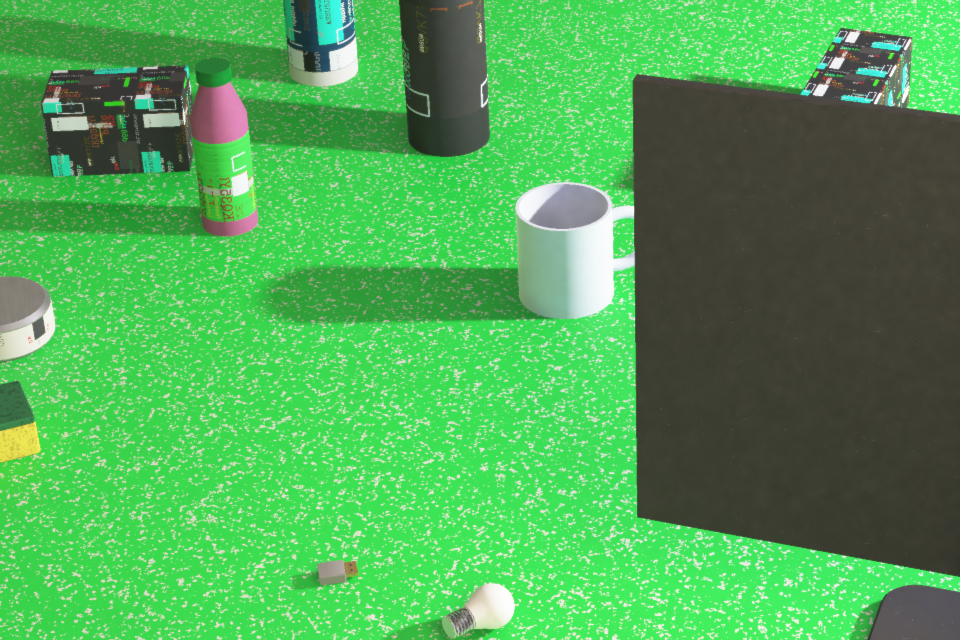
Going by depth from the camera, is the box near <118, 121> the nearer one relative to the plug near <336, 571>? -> no
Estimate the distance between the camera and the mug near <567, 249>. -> 198 centimeters
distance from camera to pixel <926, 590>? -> 169 centimeters
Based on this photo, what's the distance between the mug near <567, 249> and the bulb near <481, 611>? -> 41 centimeters
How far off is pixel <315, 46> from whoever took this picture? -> 236 centimeters
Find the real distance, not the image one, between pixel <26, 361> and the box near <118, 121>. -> 31 centimeters
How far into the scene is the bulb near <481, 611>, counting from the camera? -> 167 centimeters
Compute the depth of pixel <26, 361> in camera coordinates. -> 200 centimeters
